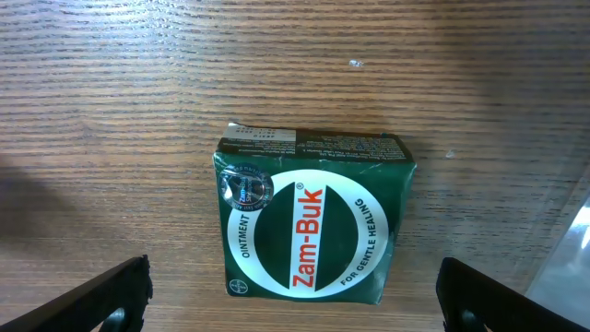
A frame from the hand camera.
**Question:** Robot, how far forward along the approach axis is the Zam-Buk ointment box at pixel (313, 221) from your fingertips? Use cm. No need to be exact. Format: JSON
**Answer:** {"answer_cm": 1}

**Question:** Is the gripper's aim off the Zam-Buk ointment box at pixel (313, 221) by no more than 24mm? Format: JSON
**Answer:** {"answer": true}

